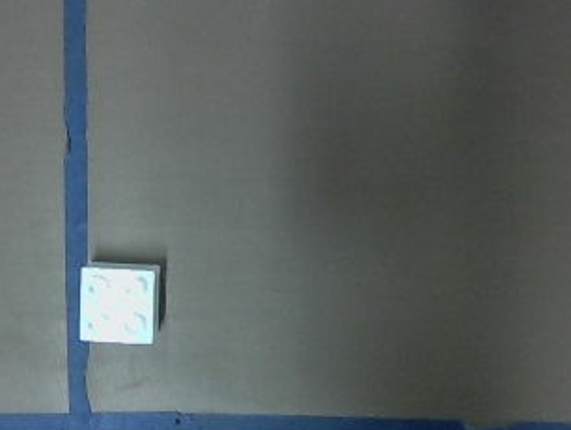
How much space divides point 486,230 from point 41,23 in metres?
0.215

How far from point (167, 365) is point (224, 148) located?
0.102 m

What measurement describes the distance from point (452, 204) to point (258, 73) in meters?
0.103

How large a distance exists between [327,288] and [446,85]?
0.103m

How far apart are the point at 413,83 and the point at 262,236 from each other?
0.094 m

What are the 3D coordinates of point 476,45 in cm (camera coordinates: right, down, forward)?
(8.3, -7.3, 38.1)

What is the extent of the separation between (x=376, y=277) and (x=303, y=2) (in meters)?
0.124

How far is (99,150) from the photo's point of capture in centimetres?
38.3

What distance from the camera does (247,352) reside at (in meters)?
0.390

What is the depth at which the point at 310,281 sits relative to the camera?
0.386m

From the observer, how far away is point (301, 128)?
0.381 m

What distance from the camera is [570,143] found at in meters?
0.383

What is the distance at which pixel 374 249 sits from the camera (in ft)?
1.267

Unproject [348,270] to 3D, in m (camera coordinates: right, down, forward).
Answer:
(0.028, 0.025, 0.386)

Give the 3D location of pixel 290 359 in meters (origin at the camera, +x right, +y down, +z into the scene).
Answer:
(0.002, 0.065, 0.389)

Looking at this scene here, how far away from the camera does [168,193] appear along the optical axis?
0.384 meters

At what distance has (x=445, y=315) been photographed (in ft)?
1.276

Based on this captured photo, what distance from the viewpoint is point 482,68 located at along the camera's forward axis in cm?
38.1
